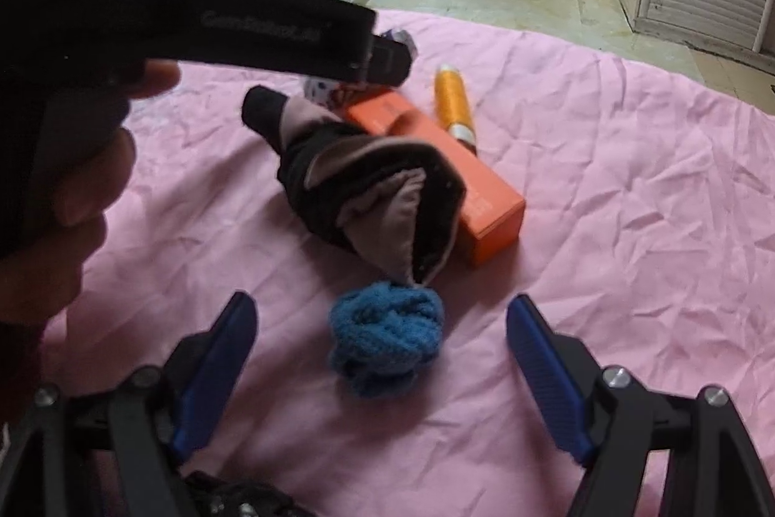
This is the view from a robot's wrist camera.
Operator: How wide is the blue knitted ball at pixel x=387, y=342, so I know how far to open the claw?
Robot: ~3.2 cm
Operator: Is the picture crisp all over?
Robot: No, the image is somewhat soft and grainy, with little fine detail.
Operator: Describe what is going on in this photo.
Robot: A gripper with two open, blue-padded jaws is facing a rolled-up blue knitted item on a wrinkled pink cloth. Behind it are a black and pink bundle of fabric, an orange box and a spool of yellow-orange thread. A hand holding a black device comes in from the left.
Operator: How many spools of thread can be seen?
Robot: One spool
